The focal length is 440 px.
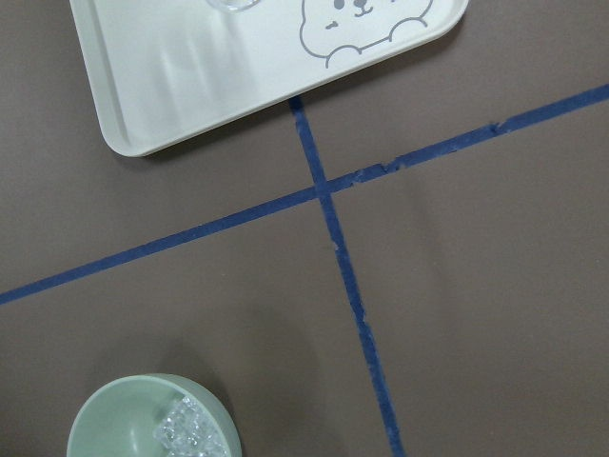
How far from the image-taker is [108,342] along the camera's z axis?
15.09 inches

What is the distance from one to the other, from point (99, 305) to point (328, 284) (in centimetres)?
20.6

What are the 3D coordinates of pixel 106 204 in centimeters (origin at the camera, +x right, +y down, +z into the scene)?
(-17.6, -2.0, 38.7)

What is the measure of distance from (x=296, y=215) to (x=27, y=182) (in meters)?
0.263

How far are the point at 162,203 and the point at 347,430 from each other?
0.772 feet

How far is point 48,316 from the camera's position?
0.400 meters

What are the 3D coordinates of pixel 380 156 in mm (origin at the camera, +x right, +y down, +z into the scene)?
(56, -53, 329)

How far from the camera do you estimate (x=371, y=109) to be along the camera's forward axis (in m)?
0.331

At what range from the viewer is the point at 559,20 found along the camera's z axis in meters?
0.301

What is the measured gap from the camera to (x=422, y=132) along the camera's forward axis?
0.322m

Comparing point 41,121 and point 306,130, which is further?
point 41,121

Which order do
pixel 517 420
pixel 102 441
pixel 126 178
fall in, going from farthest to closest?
pixel 126 178 → pixel 102 441 → pixel 517 420

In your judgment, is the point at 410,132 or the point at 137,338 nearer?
the point at 410,132

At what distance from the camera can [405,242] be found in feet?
1.061

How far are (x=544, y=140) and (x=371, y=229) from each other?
13.3cm

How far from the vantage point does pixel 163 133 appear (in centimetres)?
37.2

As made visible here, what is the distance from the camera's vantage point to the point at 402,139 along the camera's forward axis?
325mm

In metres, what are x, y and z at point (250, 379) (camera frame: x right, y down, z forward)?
(-0.044, 0.121, 0.350)

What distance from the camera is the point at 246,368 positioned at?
1.152 ft

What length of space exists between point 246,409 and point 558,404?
225mm

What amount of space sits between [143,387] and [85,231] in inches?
5.95

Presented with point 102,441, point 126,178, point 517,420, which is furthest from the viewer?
point 126,178
